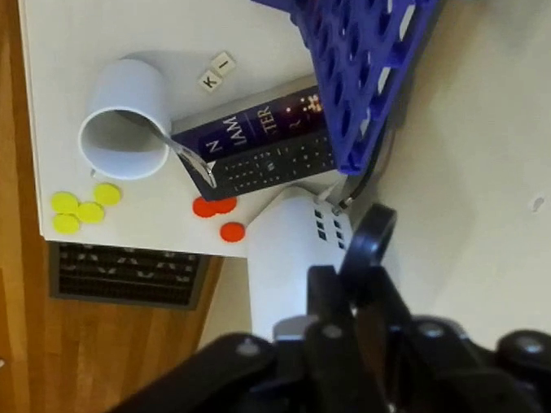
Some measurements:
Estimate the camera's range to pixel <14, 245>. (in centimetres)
160.6 centimetres, roughly.

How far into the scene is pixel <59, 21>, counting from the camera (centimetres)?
Around 54.2 centimetres.

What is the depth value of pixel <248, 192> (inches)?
It's roughly 25.4 inches from the lens.

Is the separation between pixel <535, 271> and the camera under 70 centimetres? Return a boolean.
True

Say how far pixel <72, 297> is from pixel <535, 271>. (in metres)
roughly 1.583 metres

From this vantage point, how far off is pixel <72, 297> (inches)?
Estimated at 70.1 inches.

